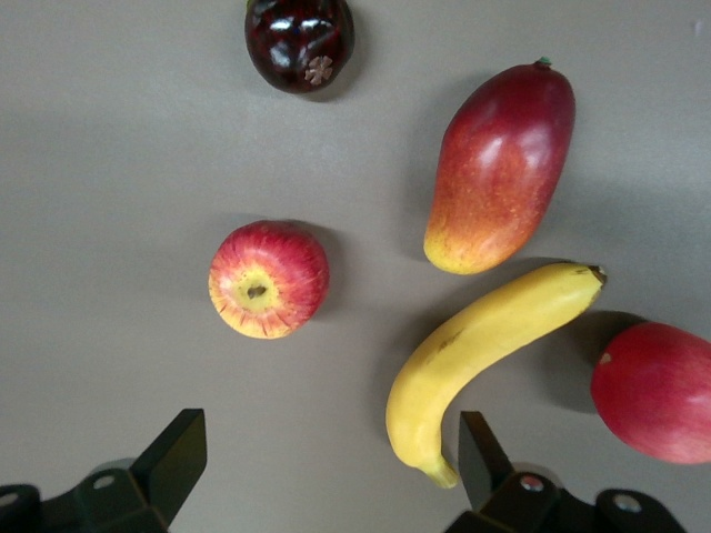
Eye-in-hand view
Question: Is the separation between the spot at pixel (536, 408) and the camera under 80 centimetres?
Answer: Yes

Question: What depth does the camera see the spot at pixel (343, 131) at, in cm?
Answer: 28.1 centimetres

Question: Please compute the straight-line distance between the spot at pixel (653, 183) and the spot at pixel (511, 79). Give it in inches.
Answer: 4.7 inches

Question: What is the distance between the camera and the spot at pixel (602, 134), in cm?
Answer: 26.0 centimetres

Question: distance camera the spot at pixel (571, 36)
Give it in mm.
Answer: 250 millimetres

